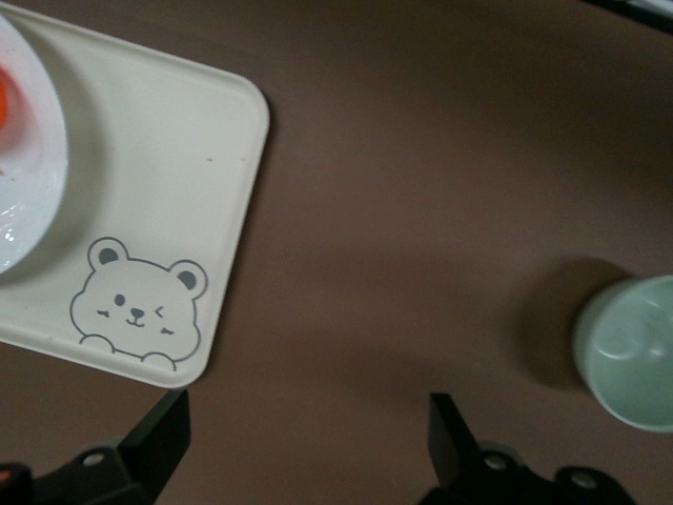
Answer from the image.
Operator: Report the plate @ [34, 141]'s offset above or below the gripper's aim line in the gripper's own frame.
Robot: Up by 5.2 inches
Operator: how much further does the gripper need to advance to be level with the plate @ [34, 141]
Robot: 7.2 inches
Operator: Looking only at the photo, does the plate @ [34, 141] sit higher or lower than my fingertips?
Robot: Higher
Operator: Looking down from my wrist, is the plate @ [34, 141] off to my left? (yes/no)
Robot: Yes
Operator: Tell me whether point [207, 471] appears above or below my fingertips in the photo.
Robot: Below
